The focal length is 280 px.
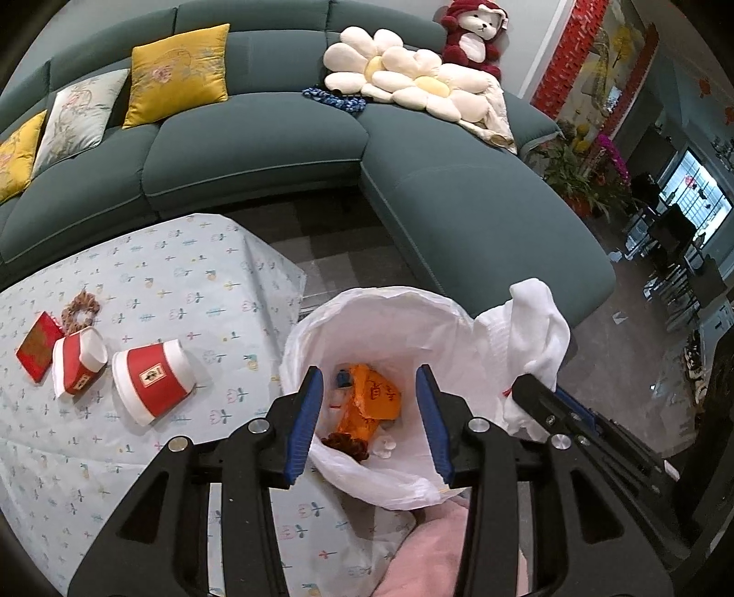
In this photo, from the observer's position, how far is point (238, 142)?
0.641 m

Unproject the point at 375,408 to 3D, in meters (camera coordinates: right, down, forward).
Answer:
(0.011, 0.180, 0.439)

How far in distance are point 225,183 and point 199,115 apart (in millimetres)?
327

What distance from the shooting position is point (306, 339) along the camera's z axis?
27.9 cm

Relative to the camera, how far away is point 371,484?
0.209 m

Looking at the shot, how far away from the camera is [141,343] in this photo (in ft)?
0.833

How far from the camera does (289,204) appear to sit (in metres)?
1.083

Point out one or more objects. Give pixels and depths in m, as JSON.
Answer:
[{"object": "teal sectional sofa", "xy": [257, 143], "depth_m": 0.663}, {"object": "white-lined round trash bin", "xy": [381, 312], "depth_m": 0.364}, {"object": "patterned-cloth table", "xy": [193, 276], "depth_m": 0.323}]

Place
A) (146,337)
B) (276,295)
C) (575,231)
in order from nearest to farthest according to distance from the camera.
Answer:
(146,337) < (276,295) < (575,231)

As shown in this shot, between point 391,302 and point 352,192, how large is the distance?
38.76 inches

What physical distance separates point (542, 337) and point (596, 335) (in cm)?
147.8

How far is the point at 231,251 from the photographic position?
14.07 inches

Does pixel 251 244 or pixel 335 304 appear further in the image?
pixel 251 244

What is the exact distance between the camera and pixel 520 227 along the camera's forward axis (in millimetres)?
642

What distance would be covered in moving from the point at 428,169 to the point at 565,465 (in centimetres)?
75.3

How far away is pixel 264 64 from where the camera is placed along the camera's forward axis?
32.10 inches

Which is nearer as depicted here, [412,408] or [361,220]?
[412,408]

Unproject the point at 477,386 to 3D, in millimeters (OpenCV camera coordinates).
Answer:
(142, 115, 337)
